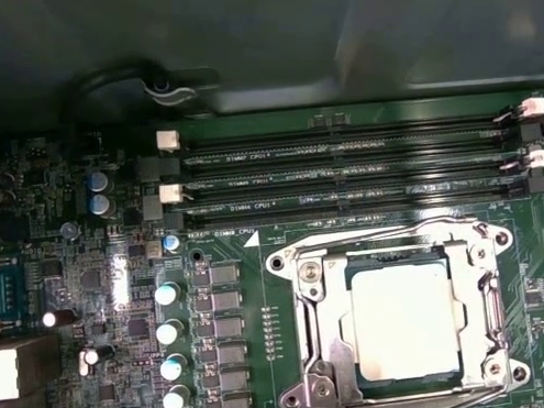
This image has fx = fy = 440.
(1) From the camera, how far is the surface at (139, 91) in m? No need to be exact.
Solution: Around 0.16 m
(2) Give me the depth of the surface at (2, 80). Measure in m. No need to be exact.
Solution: Around 0.14 m
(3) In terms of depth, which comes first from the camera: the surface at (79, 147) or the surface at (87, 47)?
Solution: The surface at (87, 47)
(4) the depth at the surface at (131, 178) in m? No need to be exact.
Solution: Around 0.18 m
